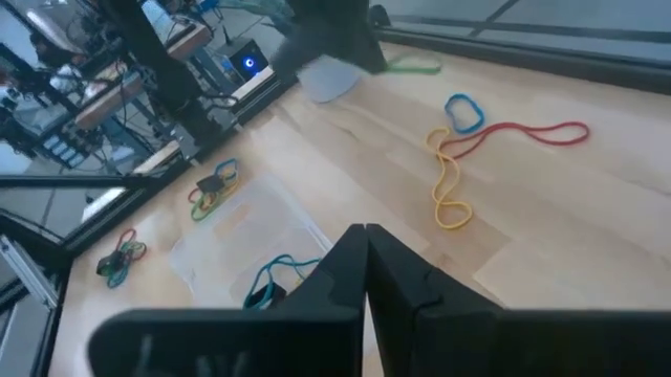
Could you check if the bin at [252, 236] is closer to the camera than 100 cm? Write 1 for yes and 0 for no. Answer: 1
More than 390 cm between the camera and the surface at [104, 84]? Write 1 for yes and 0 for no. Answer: 0
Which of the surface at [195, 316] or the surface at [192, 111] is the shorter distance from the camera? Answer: the surface at [195, 316]
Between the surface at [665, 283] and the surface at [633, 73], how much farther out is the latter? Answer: 10.2 cm
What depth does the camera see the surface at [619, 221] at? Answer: 25.0 cm
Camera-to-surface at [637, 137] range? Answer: 28.6 cm
